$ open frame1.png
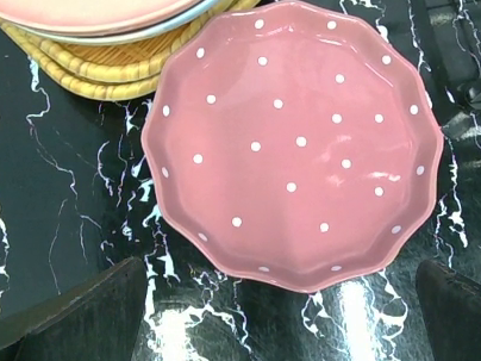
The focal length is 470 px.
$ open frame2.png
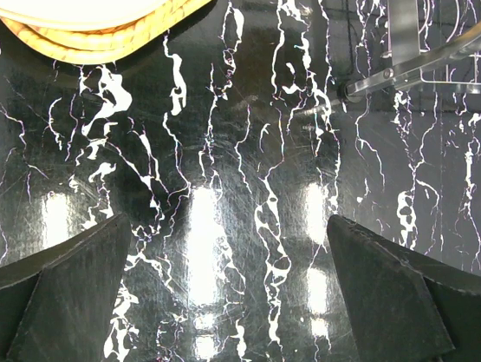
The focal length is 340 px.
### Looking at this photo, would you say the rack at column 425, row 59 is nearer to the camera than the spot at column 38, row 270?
no

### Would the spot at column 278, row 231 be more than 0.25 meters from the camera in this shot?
yes

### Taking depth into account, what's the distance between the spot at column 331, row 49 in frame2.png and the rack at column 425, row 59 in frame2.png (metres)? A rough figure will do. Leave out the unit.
0.11

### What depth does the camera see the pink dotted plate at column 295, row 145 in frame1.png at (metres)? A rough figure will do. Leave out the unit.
0.32

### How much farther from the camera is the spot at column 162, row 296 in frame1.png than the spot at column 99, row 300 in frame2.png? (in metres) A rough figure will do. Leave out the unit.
0.21

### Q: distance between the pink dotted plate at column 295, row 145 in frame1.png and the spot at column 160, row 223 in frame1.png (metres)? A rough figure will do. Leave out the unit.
0.11

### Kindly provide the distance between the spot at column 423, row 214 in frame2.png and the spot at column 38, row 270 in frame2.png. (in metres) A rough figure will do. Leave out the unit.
0.39

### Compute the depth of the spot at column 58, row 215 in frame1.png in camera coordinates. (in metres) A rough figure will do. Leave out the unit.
0.34

